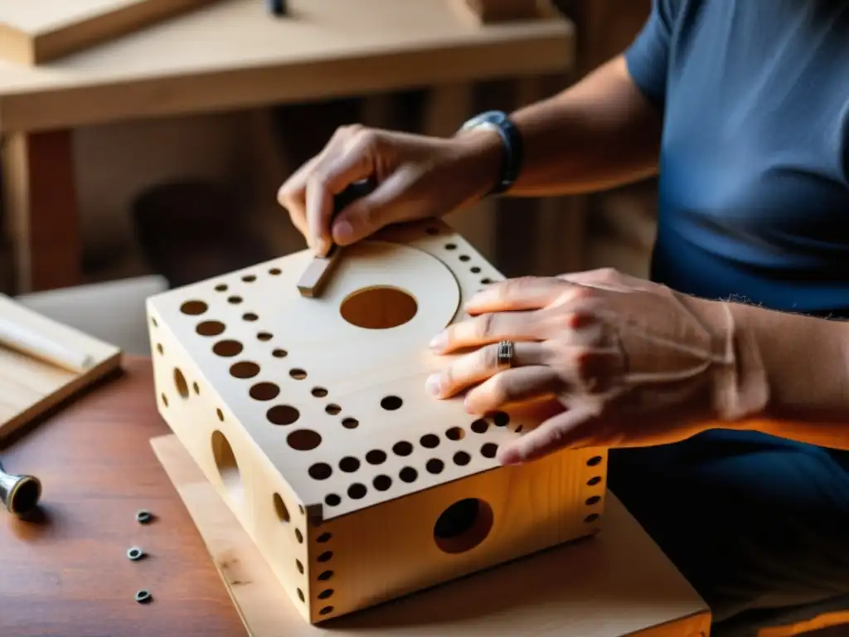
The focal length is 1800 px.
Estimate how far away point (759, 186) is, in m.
1.167
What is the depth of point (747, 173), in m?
1.176
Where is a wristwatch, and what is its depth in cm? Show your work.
Position in the image: (506, 145)
Edge pixels: (490, 110), (511, 185)
Size in pixels = √((511 − 490)² + (185 − 110)²) = 78 px
Physical size ≈ 5.6 cm
Depth = focal length × physical size ÷ size in pixels = 1800 × 5.6 ÷ 78 = 129.2 cm
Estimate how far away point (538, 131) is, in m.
1.310
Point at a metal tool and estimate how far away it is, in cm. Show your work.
Position in the image: (329, 260)
Edge pixels: (306, 295), (363, 179)
Size in pixels = √((363 − 306)² + (295 − 179)²) = 129 px
Physical size ≈ 8.3 cm
Depth = focal length × physical size ÷ size in pixels = 1800 × 8.3 ÷ 129 = 115.8 cm
